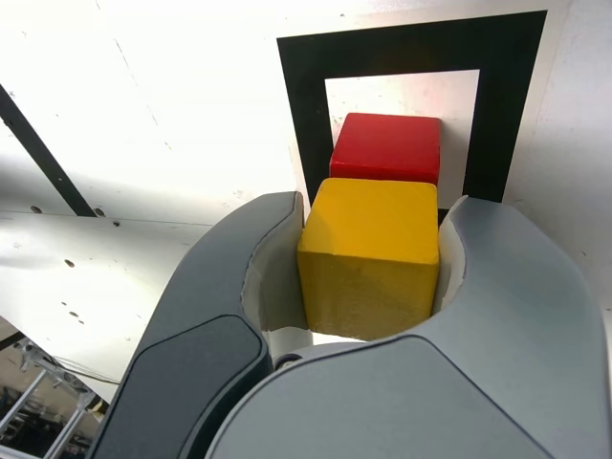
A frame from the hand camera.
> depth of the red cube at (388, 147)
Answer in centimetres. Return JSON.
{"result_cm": 14.3}
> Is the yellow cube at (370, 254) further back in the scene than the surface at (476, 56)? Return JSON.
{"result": false}
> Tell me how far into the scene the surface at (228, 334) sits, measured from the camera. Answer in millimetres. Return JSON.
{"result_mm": 72}
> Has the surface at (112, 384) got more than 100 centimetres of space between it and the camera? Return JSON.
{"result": false}
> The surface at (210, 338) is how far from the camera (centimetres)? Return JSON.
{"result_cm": 7.1}
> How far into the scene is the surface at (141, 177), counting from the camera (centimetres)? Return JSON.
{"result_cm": 23.4}
